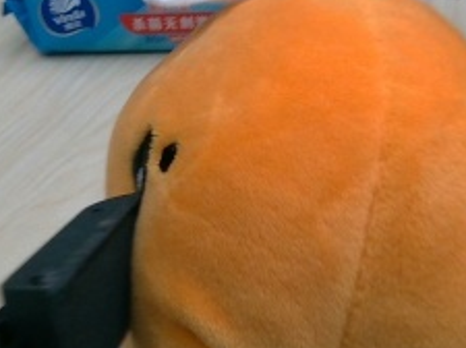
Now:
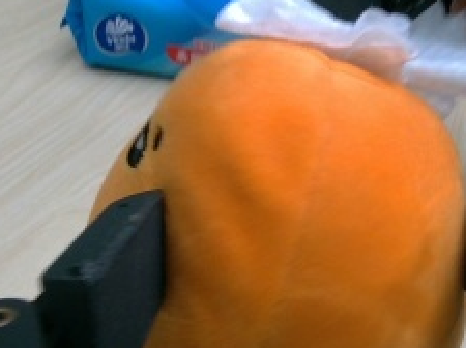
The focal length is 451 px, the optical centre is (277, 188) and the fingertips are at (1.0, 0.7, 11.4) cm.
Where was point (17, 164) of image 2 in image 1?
out of view
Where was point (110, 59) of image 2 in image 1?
[64, 42]
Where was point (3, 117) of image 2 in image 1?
out of view
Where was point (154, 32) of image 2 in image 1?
[103, 2]
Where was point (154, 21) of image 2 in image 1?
out of view
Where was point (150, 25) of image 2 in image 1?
out of view
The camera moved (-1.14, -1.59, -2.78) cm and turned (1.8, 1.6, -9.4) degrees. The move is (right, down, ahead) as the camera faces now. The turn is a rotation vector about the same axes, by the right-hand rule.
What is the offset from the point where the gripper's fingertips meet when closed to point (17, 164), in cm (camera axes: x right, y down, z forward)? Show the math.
Match in image 1: out of view, so can't triangulate
Depth by eye ≈ 24.8 cm
Right of the camera = (x - centre x) × depth / focal length = (17 - 277) × 24.8 / 451 = -14.3 cm
Down from the camera = (y - centre y) × depth / focal length = (164 - 188) × 24.8 / 451 = -1.3 cm
From the fingertips = (right, down, depth) - fingertips = (-14.3, -1.3, 24.8) - (1.0, 0.7, 11.4) = (-15.3, -2.0, 13.4) cm
Between the fingers? no
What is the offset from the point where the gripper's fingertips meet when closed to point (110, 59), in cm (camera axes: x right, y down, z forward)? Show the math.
Match in image 1: (64, 42)
Lens distortion: small
Without the rotation = (64, 42) rotated by (-1.8, -1.6, 9.4) degrees = (77, 22)
Disparity in y = 22 - 59 = -37 px
Pixels from centre = 22 - 188 = -166 px
Depth = (focal length × move down - pixels from centre × move ahead) / disparity = (451 × (-1.59) - (-166) × (-2.78)) / (-37) = (-717.09 - 461.48) / (-37) = -1178.57 / (-37) = 31.9 cm
Right of the camera = (x - centre x) × depth / focal length = (110 - 277) × 31.9 / 451 = -11.8 cm
Down from the camera = (y - centre y) × depth / focal length = (59 - 188) × 31.9 / 451 = -9.1 cm
From the fingertips = (right, down, depth) - fingertips = (-11.8, -9.1, 31.9) - (1.0, 0.7, 11.4) = (-12.8, -9.8, 20.5) cm
Between the fingers? no
